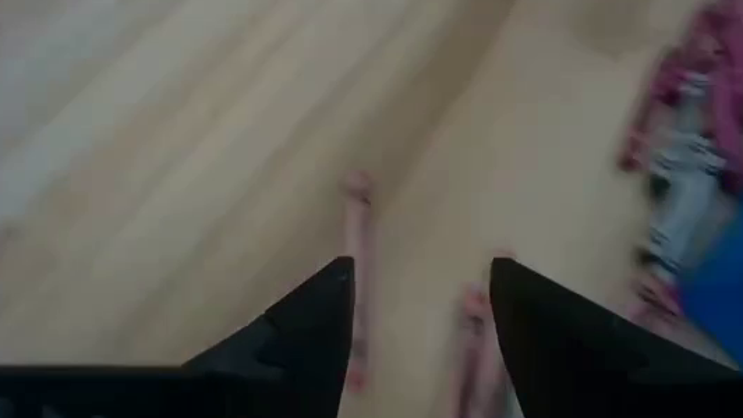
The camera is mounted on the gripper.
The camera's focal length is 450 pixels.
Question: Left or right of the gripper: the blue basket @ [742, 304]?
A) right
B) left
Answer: A)

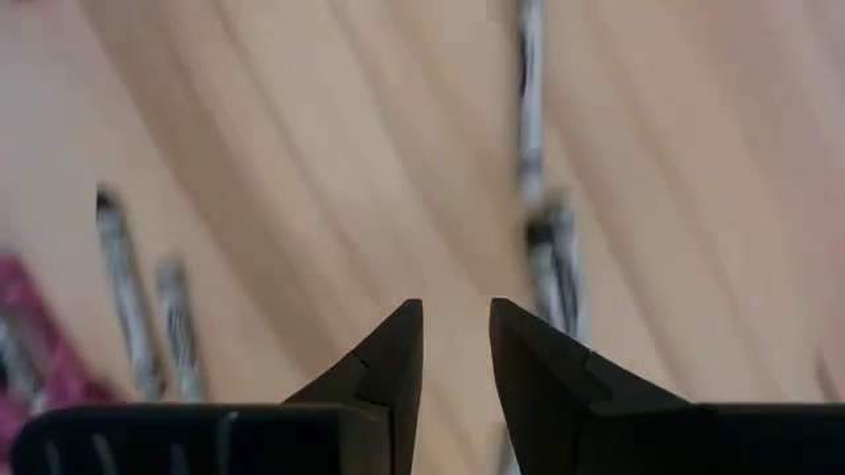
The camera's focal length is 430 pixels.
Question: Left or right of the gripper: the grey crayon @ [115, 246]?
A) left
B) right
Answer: A)

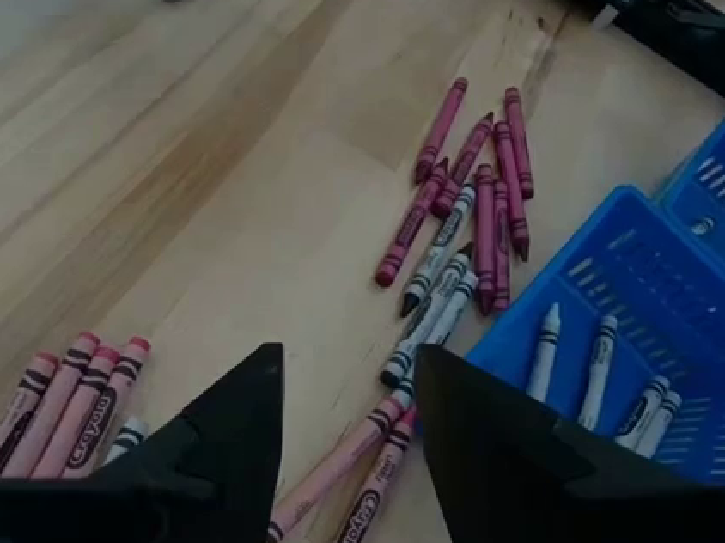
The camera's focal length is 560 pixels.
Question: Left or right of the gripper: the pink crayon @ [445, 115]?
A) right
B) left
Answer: A)

